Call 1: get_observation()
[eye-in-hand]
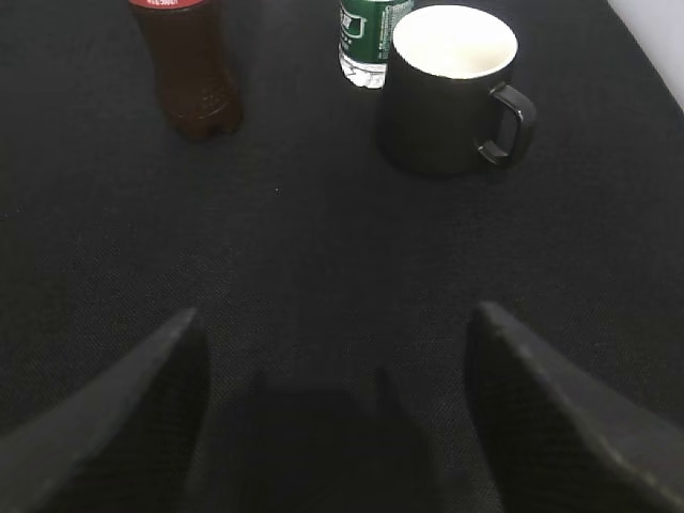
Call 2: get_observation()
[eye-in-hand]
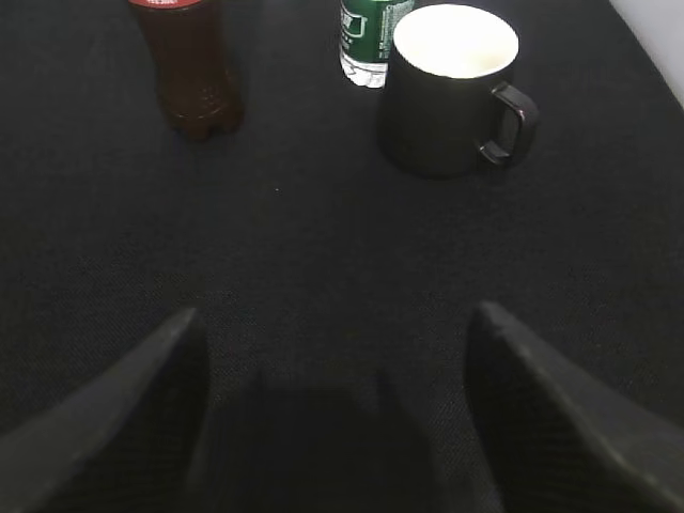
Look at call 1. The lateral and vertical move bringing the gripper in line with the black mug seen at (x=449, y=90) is 8 centimetres right and 2 centimetres up.
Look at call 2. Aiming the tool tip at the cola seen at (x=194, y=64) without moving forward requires 9 centimetres left and 3 centimetres up.
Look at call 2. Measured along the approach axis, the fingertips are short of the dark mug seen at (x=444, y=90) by 24 centimetres.
